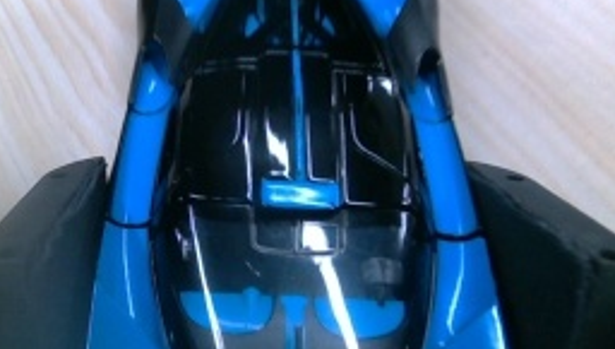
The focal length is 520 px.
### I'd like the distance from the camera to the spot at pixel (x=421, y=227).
The camera is 7.8 centimeters from the spot at pixel (x=421, y=227).

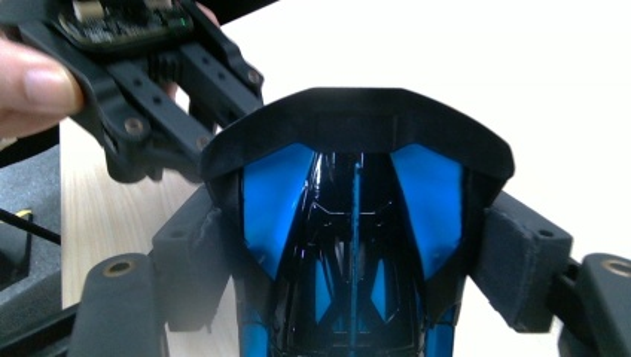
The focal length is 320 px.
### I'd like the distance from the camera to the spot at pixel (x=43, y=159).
The camera is 153.0 centimeters from the spot at pixel (x=43, y=159).

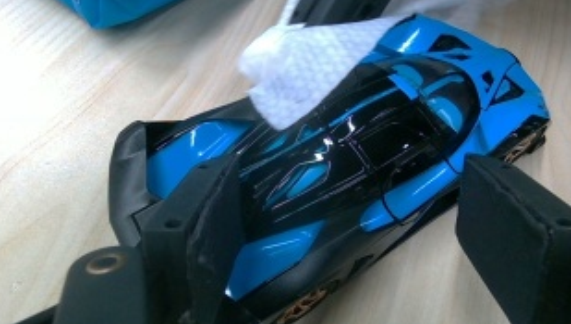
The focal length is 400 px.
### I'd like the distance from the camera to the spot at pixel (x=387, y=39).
The camera is 14.6 centimeters from the spot at pixel (x=387, y=39).

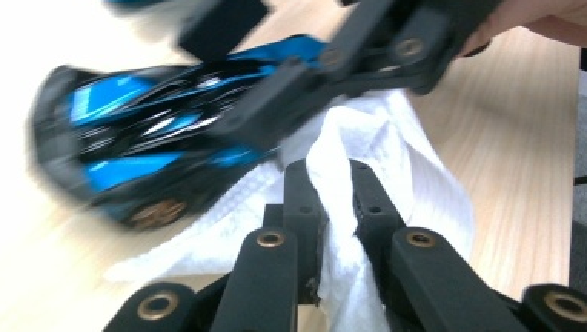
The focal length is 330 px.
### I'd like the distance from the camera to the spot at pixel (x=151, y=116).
The camera is 12.8 centimeters from the spot at pixel (x=151, y=116).

